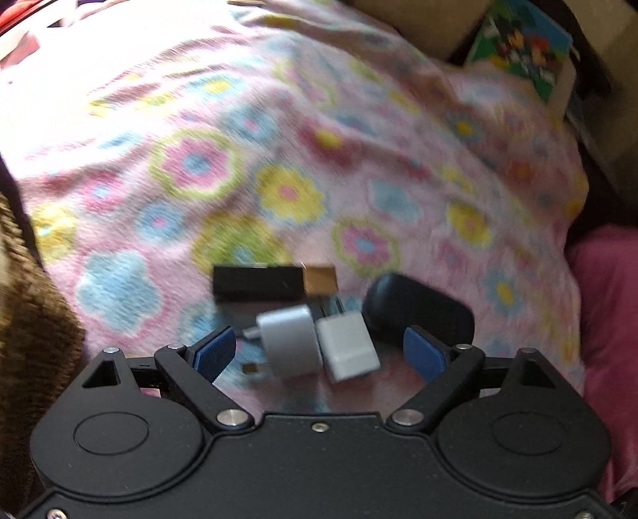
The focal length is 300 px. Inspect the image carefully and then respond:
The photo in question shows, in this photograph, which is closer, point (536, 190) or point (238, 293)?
point (238, 293)

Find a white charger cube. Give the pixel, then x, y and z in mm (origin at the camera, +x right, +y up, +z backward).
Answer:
(347, 347), at (15, -52, -173)

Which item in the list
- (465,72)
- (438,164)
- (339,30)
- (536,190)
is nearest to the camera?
(438,164)

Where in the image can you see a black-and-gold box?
[263,282]

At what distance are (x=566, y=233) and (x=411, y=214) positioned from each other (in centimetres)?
43.0

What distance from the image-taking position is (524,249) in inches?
11.88

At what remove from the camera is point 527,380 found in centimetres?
7.4

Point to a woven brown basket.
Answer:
[28, 319]

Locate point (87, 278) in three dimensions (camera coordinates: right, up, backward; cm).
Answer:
(-15.0, -1.1, -14.7)

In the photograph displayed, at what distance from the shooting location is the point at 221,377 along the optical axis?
159 mm

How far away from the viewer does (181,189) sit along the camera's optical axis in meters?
0.192

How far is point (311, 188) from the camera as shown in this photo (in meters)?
0.232

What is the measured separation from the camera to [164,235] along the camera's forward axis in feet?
0.584

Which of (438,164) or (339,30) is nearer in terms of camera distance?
(438,164)

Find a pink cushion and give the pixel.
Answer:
(606, 304)

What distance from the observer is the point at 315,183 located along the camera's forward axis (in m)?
0.234

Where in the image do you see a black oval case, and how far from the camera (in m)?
[419, 315], 0.180 m

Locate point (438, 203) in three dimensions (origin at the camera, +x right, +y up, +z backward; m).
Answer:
(0.113, 0.056, -0.271)

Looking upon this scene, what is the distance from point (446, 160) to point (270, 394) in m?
0.309

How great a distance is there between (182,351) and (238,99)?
226mm

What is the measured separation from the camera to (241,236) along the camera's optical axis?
0.198 m

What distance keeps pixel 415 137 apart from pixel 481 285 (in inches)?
7.08

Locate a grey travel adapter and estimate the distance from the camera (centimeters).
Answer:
(291,345), 14.5 centimeters
